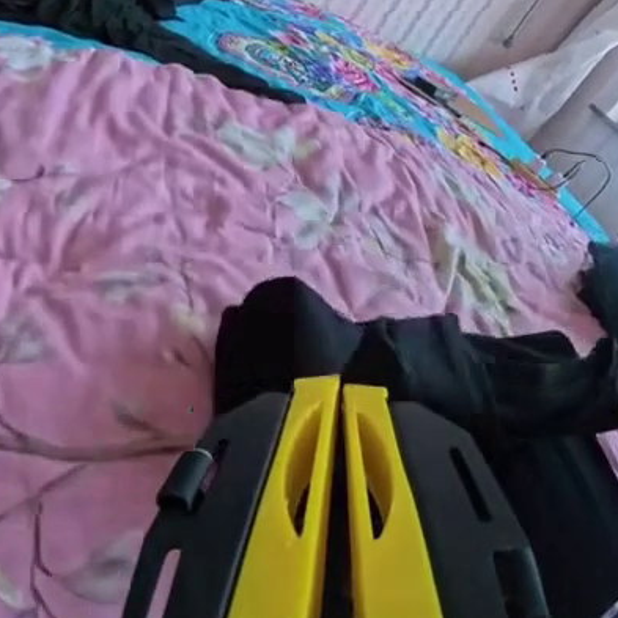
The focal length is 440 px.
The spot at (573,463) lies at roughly 57.0 centimeters from the camera.
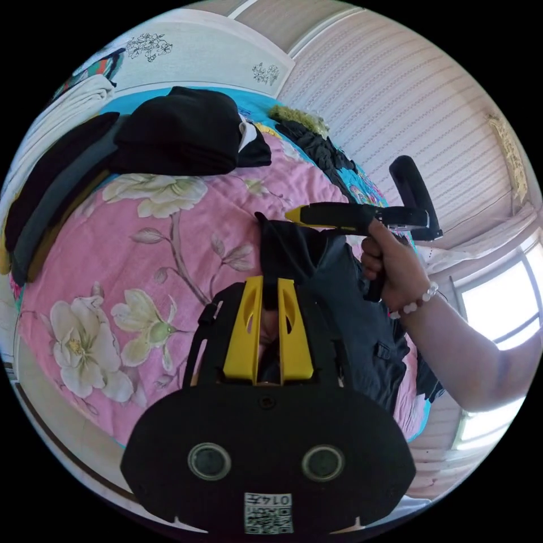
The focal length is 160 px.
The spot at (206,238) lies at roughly 27.5 centimeters from the camera.
